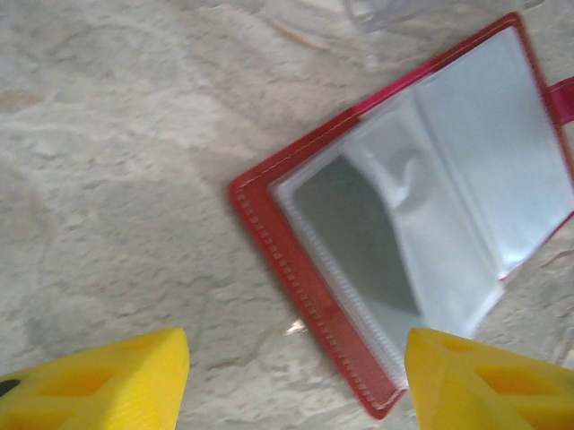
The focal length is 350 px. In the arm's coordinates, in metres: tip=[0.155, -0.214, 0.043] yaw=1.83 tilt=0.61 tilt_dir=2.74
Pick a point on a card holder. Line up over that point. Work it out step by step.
Card holder: at (431, 188)
Where the gripper would land: (259, 317)
Offset right in the picture ≈ 0.071 m
Offset up in the picture ≈ 0.047 m
Picture right, in the arm's axes = (cos(yaw), sin(yaw)) = (cos(1.83), sin(1.83)) = (-0.256, 0.967)
Picture up, in the arm's axes = (-sin(yaw), cos(yaw)) = (-0.967, -0.256)
Move = offset right × picture right + offset up × picture up = 0.071 × (-0.256, 0.967) + 0.047 × (-0.967, -0.256) = (-0.064, 0.057) m
Target = tip + move = (0.155, -0.214) + (-0.064, 0.057) = (0.091, -0.157) m
Distance to move = √((-0.064)² + 0.057²) = 0.086 m
Lined up before the move (within 0.02 m)? 0.086 ≥ 0.02, so no
